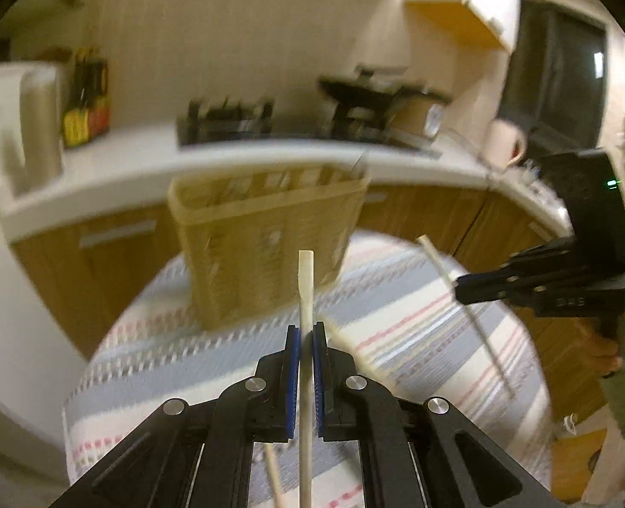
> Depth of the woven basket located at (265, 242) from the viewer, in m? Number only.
0.218
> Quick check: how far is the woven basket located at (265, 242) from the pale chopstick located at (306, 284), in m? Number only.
0.102
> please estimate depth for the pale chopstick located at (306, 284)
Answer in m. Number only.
0.127
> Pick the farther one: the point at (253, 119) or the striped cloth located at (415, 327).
point at (253, 119)
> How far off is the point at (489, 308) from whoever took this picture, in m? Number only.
0.347
